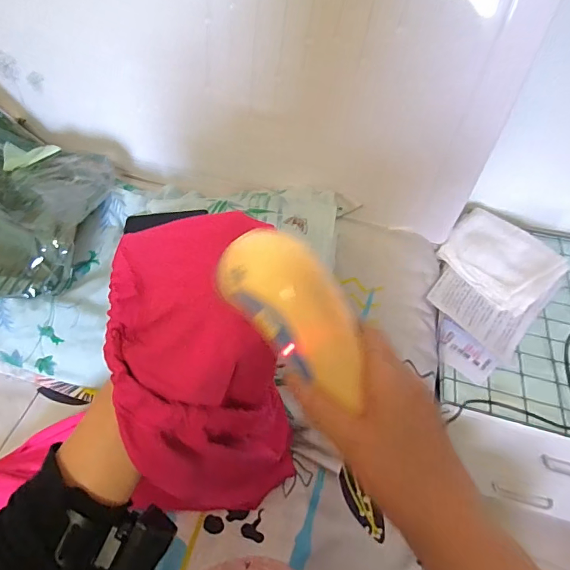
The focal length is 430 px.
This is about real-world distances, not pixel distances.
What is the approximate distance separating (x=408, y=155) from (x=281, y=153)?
8.57 inches

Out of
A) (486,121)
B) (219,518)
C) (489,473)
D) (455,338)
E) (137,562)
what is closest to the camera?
(137,562)

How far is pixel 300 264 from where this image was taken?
0.29 metres

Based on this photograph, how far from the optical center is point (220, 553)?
0.56 meters

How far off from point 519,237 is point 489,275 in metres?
0.11

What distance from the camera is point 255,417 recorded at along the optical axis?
0.42 m

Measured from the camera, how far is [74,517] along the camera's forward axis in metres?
0.30

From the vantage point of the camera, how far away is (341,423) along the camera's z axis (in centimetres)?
27.4

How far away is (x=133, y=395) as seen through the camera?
299 millimetres

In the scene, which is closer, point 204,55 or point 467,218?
point 204,55

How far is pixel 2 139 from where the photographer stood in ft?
2.47

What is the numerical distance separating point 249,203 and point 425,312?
0.36 metres

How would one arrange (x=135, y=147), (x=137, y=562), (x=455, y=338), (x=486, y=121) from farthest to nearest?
1. (x=135, y=147)
2. (x=455, y=338)
3. (x=486, y=121)
4. (x=137, y=562)

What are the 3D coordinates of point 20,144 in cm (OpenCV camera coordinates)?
(-54.5, -28.9, 77.0)

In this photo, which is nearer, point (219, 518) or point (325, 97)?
point (219, 518)

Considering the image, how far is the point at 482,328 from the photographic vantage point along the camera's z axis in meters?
0.80

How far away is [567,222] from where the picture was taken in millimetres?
922

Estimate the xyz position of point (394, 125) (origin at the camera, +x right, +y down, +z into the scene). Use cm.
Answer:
(16.9, -26.1, 70.3)

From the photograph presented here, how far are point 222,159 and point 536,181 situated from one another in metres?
0.64

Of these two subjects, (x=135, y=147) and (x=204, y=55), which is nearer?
(x=204, y=55)

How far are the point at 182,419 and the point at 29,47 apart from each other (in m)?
0.88

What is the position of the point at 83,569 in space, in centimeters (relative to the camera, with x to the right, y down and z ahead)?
(-14.6, 20.0, 30.6)

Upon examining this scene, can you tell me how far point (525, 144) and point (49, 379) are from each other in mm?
1029
